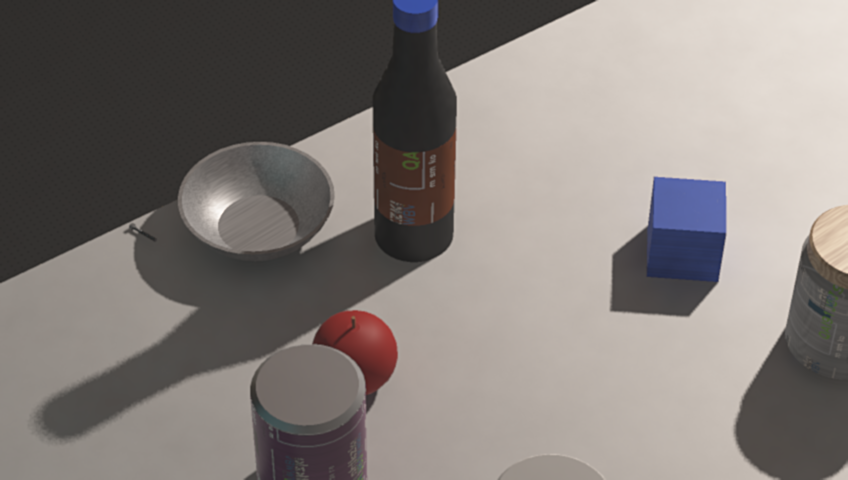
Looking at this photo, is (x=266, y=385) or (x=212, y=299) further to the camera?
(x=212, y=299)

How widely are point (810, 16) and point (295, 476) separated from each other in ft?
2.18

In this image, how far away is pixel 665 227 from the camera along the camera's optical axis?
1513 mm

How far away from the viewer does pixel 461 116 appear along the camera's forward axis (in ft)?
5.47

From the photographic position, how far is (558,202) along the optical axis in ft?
5.26

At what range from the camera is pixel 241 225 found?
5.181 feet

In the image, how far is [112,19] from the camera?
279.8 centimetres

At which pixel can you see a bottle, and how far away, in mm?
(414, 141), 1468 mm

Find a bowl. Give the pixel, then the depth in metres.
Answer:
[256, 200], 1.597 metres

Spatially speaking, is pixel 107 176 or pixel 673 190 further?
pixel 107 176

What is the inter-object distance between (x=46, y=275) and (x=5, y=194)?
3.465 feet

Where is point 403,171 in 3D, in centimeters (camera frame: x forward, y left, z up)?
(149.1, 1.5, 4.9)

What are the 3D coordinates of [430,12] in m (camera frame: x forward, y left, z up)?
(1.406, -0.004, 0.153)

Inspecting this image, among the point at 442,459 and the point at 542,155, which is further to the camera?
the point at 542,155

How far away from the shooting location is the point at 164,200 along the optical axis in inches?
101.19

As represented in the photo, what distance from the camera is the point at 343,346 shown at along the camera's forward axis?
143.6 cm

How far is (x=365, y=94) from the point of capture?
2702 mm

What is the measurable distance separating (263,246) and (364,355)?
16.9 cm

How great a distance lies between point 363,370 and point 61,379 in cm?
22.0
